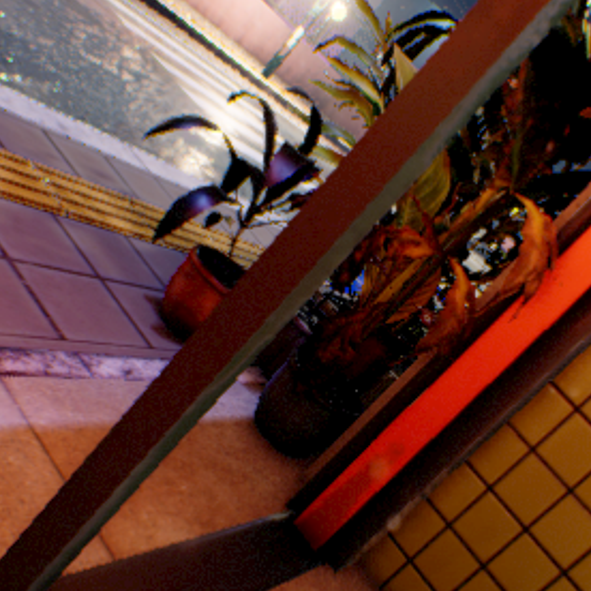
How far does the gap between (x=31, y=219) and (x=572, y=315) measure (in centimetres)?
174

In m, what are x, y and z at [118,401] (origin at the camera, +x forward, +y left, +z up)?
(1.89, 0.46, -0.30)

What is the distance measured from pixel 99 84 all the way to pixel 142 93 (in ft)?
2.76

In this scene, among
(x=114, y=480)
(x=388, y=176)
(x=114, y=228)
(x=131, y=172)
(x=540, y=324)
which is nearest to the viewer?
(x=388, y=176)

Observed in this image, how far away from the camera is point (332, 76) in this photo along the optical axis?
1761 centimetres

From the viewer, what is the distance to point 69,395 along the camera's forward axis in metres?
1.77

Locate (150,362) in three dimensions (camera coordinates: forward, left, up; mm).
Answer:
(2165, 433, -221)

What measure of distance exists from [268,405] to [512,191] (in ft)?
3.41

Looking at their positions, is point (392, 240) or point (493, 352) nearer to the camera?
point (493, 352)

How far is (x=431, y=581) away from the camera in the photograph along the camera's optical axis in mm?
1925

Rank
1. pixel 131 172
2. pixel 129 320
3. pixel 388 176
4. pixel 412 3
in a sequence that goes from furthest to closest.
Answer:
pixel 412 3
pixel 131 172
pixel 129 320
pixel 388 176

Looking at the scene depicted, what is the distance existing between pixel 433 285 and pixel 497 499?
2.57ft

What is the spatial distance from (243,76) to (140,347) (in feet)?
37.9

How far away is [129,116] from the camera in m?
5.28

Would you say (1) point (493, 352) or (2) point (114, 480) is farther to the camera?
(1) point (493, 352)

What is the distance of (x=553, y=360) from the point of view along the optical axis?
1.69 m

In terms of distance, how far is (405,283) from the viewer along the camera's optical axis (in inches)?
85.9

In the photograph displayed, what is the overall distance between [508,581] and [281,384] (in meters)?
0.92

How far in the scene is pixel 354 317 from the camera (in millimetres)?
1977

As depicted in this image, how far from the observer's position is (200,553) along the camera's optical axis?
5.20 feet

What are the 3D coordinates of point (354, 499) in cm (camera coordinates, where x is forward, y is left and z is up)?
(188, -17, -58)

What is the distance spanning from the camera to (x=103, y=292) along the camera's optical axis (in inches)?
91.8
